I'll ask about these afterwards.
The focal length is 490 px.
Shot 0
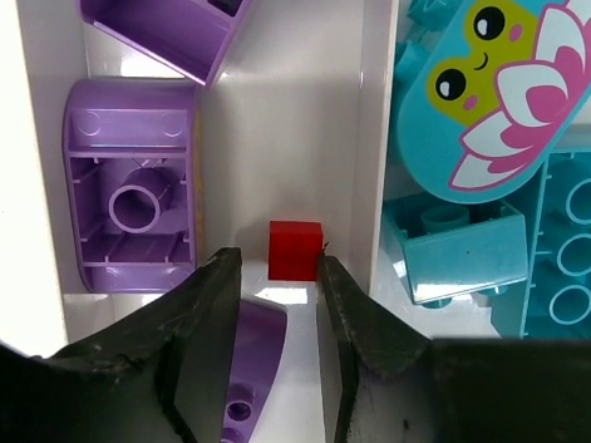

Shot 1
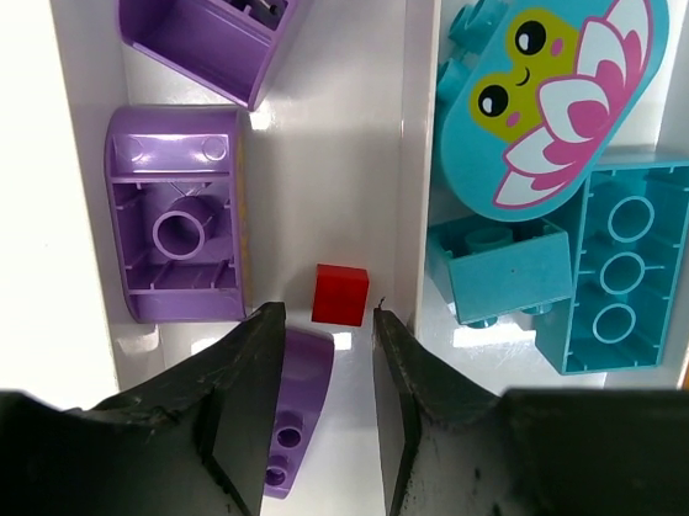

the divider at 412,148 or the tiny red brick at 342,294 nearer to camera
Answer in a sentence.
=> The divider is closer.
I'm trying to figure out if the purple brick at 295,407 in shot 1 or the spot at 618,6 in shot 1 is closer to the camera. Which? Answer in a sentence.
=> The closer one is the spot at 618,6 in shot 1.
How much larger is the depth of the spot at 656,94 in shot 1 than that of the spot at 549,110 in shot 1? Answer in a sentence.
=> My estimate is 3 centimeters.
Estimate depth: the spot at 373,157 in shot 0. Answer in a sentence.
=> It's 12 centimeters away.
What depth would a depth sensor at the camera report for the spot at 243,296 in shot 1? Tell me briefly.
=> Roughly 13 centimeters from the viewpoint.
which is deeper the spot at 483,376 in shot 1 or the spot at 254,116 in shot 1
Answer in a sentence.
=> It would be the spot at 483,376 in shot 1.
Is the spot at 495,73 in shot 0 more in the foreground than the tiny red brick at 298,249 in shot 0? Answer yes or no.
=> yes
